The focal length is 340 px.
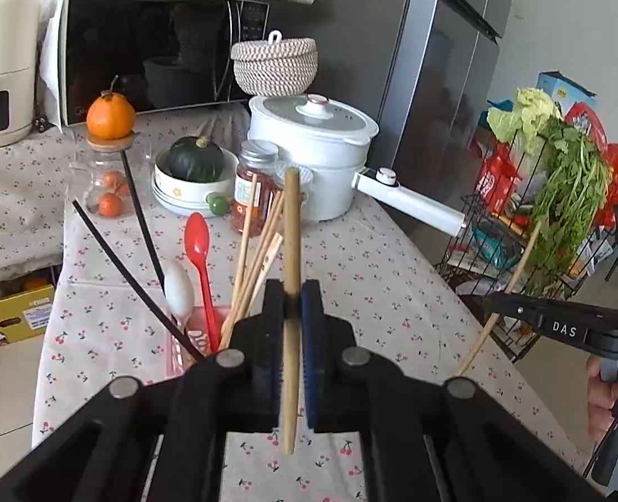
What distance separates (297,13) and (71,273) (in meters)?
0.826

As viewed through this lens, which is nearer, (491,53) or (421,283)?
(421,283)

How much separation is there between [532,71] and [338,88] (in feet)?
7.891

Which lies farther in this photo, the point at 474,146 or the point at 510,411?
the point at 474,146

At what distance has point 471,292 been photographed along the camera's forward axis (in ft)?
2.182

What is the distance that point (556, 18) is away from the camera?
1719mm

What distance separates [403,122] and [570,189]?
435mm

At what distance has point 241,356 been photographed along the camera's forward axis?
0.262 ft

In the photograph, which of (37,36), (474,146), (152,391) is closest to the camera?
(152,391)

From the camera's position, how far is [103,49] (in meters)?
0.431

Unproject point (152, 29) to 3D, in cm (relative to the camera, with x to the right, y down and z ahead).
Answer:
(-28.2, -39.1, 47.7)

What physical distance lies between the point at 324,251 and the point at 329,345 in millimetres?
480

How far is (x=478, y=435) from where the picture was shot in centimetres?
5.4

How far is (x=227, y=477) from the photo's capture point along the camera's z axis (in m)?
0.263

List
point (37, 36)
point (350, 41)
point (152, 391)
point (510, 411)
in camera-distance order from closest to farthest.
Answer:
point (152, 391) → point (510, 411) → point (37, 36) → point (350, 41)

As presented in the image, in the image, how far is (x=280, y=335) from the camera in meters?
0.091

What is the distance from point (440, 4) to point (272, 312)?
2.516ft

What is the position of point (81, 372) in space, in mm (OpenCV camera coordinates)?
(-240, 142, 297)

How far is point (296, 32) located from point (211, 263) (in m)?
0.688

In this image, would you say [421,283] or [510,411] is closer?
[510,411]

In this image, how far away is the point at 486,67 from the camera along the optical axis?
41.14 inches

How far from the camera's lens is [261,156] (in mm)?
472

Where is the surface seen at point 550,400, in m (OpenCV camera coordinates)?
(0.781, 0.516, 0.835)
